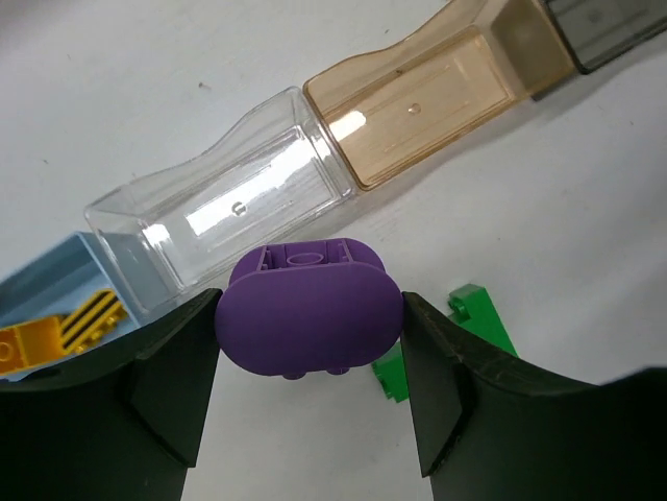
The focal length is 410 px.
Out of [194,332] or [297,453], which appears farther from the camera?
[297,453]

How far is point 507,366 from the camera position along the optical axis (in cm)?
7.9

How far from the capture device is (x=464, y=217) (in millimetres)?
328

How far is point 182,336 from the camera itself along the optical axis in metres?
0.106

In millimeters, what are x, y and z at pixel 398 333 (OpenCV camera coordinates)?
(25, 27, 139)

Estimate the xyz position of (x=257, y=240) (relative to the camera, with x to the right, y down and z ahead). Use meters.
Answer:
(-0.054, -0.011, 0.327)

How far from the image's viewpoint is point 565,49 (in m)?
0.260

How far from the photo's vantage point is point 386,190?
12.87 inches

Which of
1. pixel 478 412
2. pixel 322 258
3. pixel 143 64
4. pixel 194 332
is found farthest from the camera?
pixel 143 64

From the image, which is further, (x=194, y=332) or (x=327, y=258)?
(x=327, y=258)

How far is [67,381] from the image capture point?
6.8 cm

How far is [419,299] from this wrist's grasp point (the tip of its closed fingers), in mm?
39

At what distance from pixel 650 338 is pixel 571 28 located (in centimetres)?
26.0

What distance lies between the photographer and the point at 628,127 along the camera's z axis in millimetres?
329

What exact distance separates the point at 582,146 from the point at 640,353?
17.7 cm

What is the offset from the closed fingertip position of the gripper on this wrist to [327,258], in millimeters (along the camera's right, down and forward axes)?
(6, -15, 7)

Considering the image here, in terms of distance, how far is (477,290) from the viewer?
0.300 meters

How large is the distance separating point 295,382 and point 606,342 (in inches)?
10.13

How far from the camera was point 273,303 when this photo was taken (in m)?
0.132

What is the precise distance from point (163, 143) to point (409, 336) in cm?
27.2

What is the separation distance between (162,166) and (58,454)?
0.968ft

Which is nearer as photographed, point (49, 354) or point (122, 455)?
point (122, 455)

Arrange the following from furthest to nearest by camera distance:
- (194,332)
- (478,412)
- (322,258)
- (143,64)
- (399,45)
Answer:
(143,64) → (399,45) → (322,258) → (194,332) → (478,412)

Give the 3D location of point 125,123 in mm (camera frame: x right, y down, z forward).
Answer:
(-158, -103, 321)

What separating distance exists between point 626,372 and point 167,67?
0.447 metres

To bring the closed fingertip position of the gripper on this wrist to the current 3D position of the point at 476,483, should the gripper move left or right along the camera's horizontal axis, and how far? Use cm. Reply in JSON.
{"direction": "right", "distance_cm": 3.3}

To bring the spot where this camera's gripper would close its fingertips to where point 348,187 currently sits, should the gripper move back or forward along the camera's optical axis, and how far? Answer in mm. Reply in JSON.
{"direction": "forward", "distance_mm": 175}
